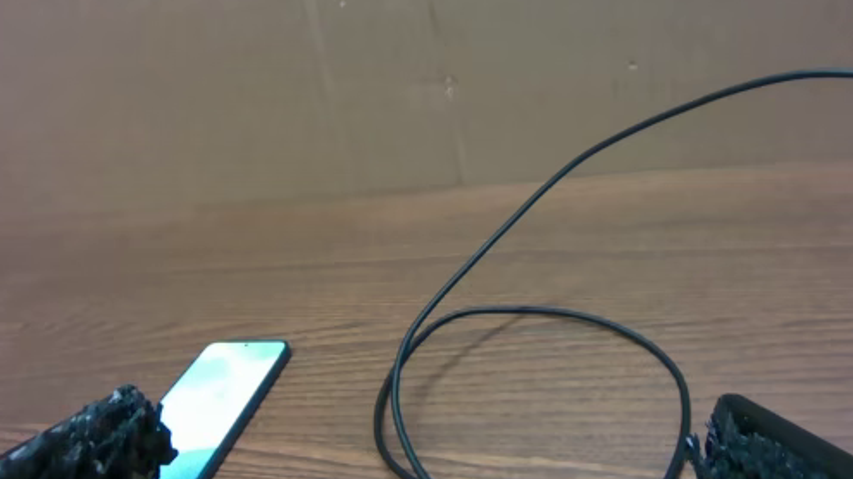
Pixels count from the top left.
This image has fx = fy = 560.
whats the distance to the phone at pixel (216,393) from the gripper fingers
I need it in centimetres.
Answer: roughly 34.1 centimetres
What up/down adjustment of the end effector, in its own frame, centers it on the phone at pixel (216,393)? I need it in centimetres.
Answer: down: 20.1 centimetres
